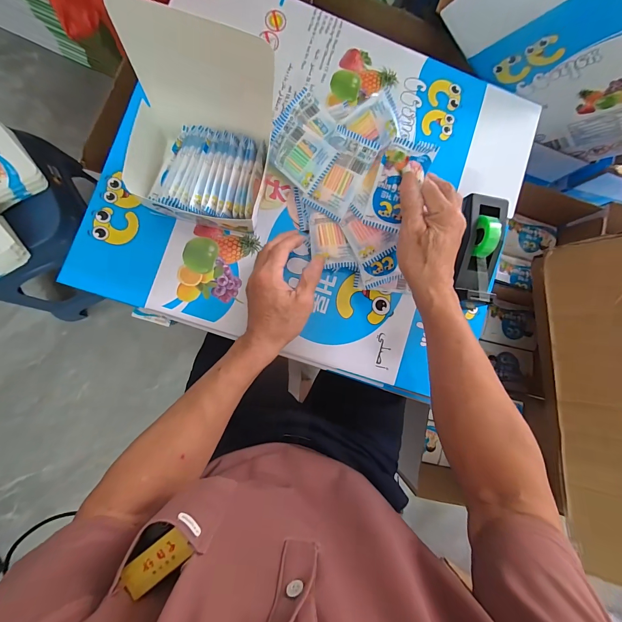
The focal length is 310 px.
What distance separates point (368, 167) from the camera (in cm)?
39.1

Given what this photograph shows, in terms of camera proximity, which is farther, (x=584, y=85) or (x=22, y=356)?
(x=22, y=356)

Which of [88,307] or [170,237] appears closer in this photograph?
[170,237]

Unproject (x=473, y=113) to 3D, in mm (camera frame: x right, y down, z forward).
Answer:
(259, -313, 493)

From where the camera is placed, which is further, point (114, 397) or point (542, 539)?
point (114, 397)

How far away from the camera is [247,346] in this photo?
355 mm

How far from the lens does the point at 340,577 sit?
0.217m

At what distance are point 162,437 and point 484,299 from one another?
0.419m

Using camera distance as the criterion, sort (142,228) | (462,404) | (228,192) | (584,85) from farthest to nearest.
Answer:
(584,85), (142,228), (228,192), (462,404)

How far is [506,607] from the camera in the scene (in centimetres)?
21.5

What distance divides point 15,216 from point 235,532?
2.400 ft

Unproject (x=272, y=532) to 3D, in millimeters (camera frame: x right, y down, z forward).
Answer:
(-31, 177, 248)

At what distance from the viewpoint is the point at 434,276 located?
33.3 centimetres

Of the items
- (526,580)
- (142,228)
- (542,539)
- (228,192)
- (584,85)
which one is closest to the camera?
(526,580)

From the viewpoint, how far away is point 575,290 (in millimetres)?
477

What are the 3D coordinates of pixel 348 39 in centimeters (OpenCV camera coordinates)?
(5.6, -41.3, 47.1)

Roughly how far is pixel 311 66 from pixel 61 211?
1.859ft

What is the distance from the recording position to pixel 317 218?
42.5 centimetres

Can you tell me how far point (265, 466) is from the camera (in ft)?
1.183

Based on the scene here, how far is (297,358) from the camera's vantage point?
438 millimetres

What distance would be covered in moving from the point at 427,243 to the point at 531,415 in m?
0.620

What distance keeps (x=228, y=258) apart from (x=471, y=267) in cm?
33.2

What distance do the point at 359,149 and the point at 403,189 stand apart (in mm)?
86
